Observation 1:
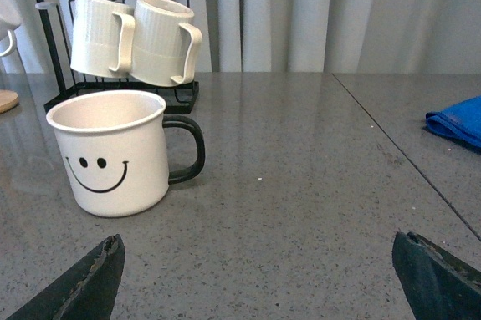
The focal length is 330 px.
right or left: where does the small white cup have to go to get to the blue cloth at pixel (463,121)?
right
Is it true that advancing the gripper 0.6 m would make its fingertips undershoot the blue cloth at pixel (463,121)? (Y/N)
N
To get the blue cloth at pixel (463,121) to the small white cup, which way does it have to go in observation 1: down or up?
up
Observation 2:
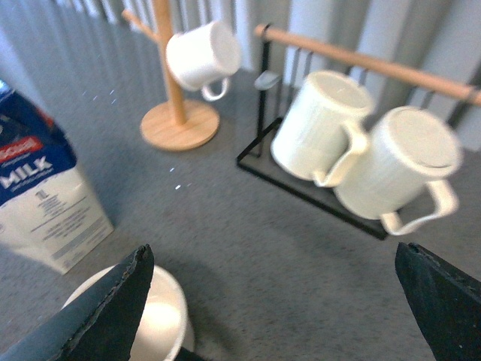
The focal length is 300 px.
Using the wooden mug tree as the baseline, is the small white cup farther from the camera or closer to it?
closer
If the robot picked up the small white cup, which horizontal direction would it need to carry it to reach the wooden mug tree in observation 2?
left
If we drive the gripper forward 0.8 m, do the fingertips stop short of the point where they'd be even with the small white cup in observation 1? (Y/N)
N
